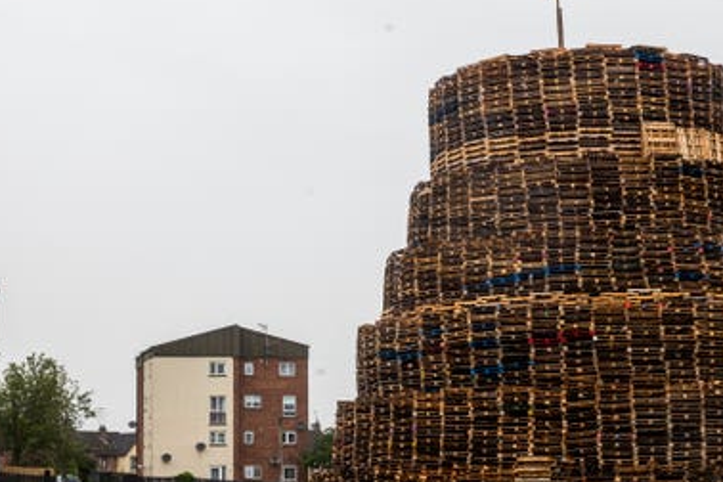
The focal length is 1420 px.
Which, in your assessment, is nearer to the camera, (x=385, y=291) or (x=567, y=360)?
(x=567, y=360)

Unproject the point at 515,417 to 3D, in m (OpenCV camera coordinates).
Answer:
(3.73, 4.29, 34.66)

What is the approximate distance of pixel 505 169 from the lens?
38489 mm

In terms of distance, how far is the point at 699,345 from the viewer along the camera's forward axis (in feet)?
115

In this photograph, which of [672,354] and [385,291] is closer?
[672,354]

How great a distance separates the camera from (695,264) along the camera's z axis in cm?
3677

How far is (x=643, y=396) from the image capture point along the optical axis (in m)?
34.4

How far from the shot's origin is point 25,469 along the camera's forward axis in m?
72.2

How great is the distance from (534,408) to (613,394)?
1.90m

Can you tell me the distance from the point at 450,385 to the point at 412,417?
126 cm

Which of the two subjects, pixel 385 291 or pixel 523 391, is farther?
pixel 385 291

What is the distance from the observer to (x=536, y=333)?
35.1m

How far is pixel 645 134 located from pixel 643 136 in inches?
3.3

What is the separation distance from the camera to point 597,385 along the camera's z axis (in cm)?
3455

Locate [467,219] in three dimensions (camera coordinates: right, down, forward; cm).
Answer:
(288, -60, 3885)

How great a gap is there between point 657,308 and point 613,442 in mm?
3458

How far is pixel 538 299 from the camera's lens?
3556cm

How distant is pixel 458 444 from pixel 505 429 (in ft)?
4.05

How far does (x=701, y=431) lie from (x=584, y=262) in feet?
17.1

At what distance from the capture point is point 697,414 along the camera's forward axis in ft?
113

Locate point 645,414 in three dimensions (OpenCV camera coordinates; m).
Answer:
(6.81, 4.15, 34.36)
